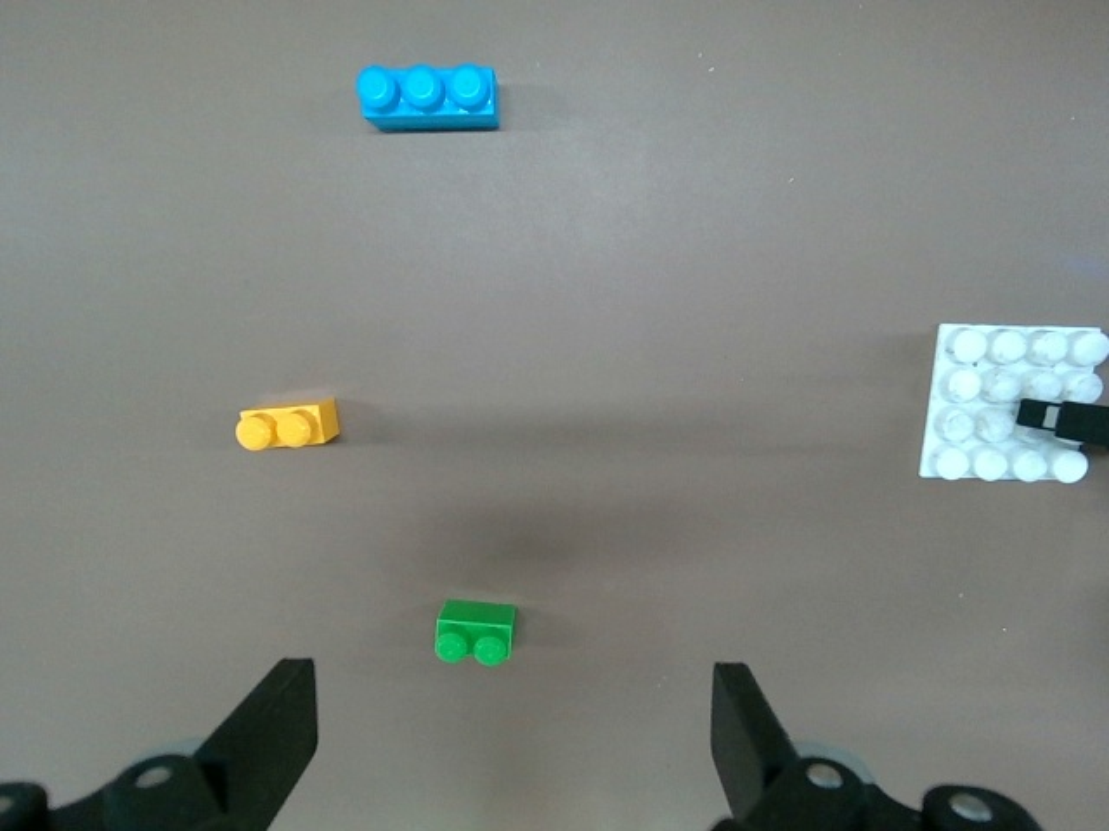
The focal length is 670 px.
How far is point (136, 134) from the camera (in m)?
0.514
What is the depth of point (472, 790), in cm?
63.1
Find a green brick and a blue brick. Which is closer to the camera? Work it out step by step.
Green brick: pixel (472, 627), depth: about 55.4 cm
Blue brick: pixel (421, 96), depth: about 46.2 cm
Depths: 46.2 < 55.4
Answer: blue brick
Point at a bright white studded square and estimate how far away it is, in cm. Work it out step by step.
Position in the image: (988, 367)
Opposite edges: (1011, 477), (1017, 325)
Size in pixels = sqrt((1017 - 1011)^2 + (477 - 325)^2) = 152 px
True size: about 12.8 cm
Depth = focal length * true size / size in pixels = 670 * 12.8 / 152 = 56.4 cm
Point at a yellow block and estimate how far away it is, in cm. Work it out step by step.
Position in the image: (290, 425)
Opposite edges: (236, 434), (337, 419)
Size in pixels = sqrt((337 - 236)^2 + (434 - 419)^2) = 102 px
True size: about 7.5 cm
Depth = focal length * true size / size in pixels = 670 * 7.5 / 102 = 49.3 cm
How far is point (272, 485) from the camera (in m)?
0.571
